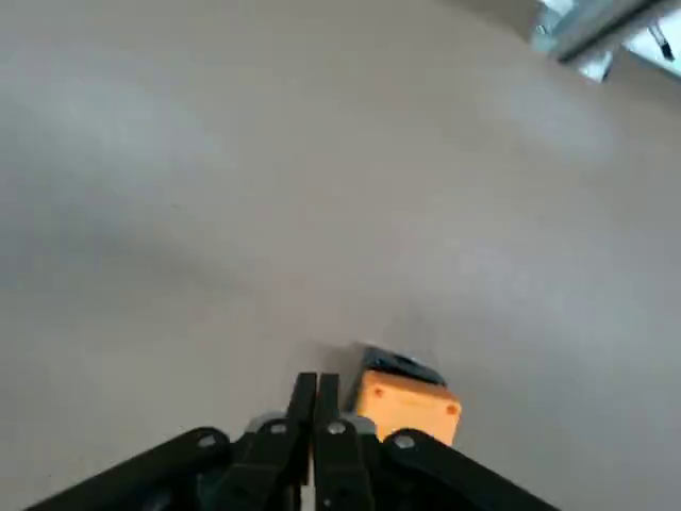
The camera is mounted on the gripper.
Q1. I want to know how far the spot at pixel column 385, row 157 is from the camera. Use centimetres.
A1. Around 37.5cm.

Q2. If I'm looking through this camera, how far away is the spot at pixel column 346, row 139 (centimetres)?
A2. 37.2cm from the camera.

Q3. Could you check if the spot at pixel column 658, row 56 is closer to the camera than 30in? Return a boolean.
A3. True

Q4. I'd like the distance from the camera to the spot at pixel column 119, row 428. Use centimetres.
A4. The depth is 38.2cm.

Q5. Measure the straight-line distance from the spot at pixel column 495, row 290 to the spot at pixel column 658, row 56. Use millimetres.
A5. About 250mm.

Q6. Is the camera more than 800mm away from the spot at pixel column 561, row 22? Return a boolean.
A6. False

